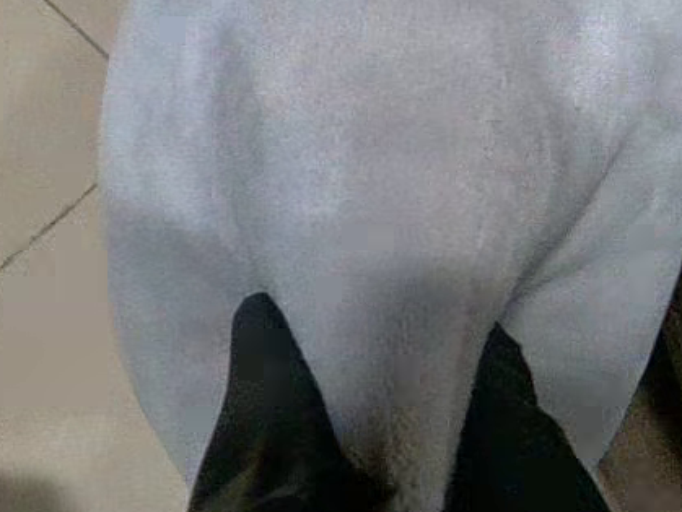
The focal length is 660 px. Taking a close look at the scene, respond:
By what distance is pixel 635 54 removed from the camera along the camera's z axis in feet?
0.307

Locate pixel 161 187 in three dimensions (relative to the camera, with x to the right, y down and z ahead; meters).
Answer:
(-0.029, -0.011, 0.107)

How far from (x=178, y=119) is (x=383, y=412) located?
2.41 inches

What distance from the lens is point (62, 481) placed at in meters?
0.457

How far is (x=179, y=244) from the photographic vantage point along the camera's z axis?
107mm

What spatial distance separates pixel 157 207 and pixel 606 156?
0.227 feet

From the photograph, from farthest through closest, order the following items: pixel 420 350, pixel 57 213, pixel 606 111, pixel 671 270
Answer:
1. pixel 57 213
2. pixel 671 270
3. pixel 606 111
4. pixel 420 350

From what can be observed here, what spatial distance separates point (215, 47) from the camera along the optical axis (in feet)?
0.304

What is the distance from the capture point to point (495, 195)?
6.8 centimetres

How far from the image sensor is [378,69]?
74mm

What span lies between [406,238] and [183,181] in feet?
0.158

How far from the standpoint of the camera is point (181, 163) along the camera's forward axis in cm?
10.1

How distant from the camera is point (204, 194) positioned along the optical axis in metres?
0.096

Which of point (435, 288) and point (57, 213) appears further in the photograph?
point (57, 213)

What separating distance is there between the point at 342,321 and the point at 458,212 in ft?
0.051

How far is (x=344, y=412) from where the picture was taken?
6.3cm

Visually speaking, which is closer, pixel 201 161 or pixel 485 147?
pixel 485 147

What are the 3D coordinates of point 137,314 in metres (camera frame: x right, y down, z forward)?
(-0.039, 0.011, 0.124)

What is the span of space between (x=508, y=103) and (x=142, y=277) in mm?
74

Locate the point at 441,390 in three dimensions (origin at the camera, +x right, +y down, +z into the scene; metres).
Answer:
(0.009, 0.012, 0.061)

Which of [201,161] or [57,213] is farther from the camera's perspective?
[57,213]

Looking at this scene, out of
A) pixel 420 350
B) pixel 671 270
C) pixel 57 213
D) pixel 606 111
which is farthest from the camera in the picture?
pixel 57 213
